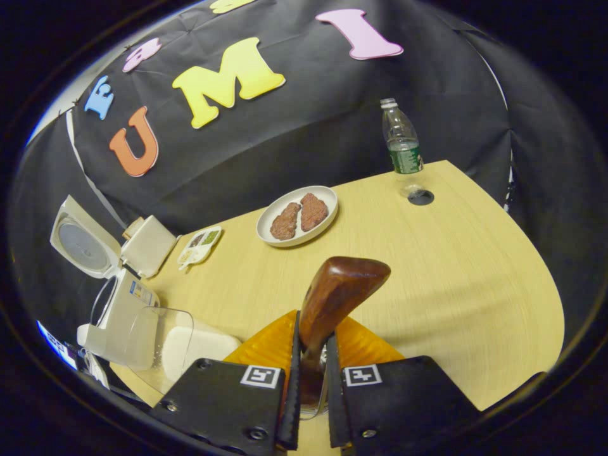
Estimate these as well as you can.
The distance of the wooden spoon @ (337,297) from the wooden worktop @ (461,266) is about 240 millimeters.
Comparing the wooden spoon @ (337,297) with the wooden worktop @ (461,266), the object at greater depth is the wooden worktop.
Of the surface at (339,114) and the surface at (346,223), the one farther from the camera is the surface at (339,114).
